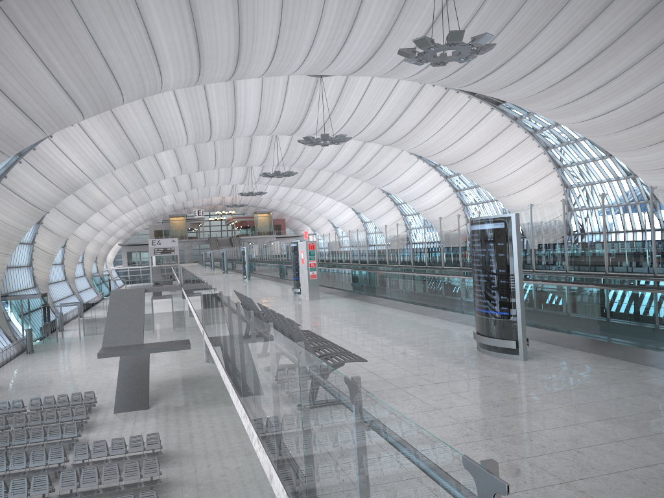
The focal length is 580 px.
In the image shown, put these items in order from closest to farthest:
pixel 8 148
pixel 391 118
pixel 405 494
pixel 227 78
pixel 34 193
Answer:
pixel 405 494 → pixel 8 148 → pixel 227 78 → pixel 34 193 → pixel 391 118

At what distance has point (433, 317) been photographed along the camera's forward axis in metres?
12.0

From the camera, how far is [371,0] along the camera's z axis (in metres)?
27.0

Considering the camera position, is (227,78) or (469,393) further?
(227,78)

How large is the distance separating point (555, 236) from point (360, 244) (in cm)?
1107

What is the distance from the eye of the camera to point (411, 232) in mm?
16817

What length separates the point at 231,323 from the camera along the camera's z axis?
21.6 feet

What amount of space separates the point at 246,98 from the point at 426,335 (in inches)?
1446

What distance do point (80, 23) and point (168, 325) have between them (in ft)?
120

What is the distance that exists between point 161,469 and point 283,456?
1579 cm

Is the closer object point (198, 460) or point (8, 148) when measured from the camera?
point (198, 460)

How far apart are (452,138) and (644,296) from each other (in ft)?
149

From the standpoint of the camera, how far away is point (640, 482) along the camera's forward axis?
3.60 m

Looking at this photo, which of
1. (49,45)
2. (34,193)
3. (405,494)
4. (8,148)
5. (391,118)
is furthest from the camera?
(391,118)

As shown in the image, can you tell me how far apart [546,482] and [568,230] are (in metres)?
7.40

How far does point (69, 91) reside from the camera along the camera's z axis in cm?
2599

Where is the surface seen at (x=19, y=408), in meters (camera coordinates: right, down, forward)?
(-13.21, 6.72, 24.27)

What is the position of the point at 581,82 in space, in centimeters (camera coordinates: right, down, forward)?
(1461, -975, 3370)

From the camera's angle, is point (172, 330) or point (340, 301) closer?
point (340, 301)

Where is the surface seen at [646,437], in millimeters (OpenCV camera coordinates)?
(2394, 1435, 4382)

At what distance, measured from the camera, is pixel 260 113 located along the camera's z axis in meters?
45.5

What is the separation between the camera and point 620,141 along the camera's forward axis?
38.1 m

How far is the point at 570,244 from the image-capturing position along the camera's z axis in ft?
33.6
